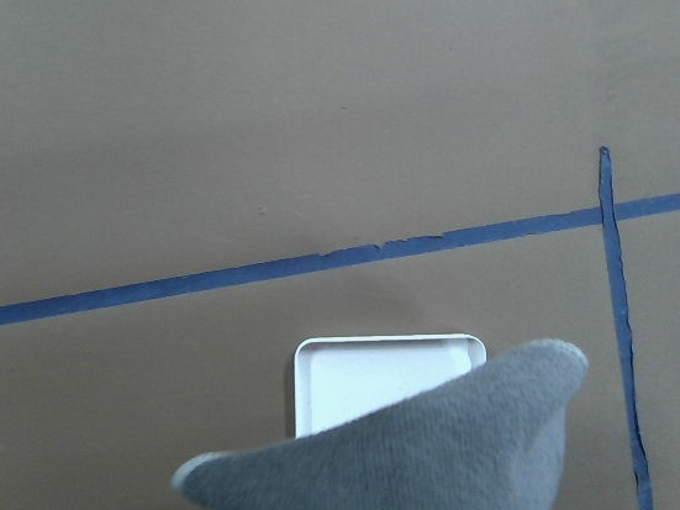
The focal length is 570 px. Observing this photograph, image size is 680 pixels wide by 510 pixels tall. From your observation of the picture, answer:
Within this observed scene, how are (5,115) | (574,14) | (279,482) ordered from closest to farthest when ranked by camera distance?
(279,482), (5,115), (574,14)

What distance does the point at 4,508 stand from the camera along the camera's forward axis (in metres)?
0.305

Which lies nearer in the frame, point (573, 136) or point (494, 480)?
point (494, 480)

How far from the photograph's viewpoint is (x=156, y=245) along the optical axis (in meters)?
0.309

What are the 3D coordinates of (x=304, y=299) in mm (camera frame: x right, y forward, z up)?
(-20, 317, -25)

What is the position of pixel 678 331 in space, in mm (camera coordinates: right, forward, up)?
(199, 338, -45)

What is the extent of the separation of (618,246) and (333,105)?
0.596 ft

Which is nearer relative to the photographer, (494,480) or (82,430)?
(494,480)

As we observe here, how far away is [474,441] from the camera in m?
0.178

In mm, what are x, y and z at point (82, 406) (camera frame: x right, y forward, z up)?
(-140, 307, -82)

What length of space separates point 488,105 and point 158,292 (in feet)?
0.683

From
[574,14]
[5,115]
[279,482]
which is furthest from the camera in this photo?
[574,14]

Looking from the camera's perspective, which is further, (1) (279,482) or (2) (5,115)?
(2) (5,115)

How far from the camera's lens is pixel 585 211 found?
1.083 feet

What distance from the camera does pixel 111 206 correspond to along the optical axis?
306 mm

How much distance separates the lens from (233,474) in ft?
0.588

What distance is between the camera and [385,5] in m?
0.316

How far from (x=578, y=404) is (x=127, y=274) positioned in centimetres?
26.6

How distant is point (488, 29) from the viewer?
32.2 centimetres

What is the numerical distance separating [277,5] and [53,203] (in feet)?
0.520

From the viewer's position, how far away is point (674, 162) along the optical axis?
33.4 cm

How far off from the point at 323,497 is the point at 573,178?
24.0 cm

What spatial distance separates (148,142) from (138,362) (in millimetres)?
118
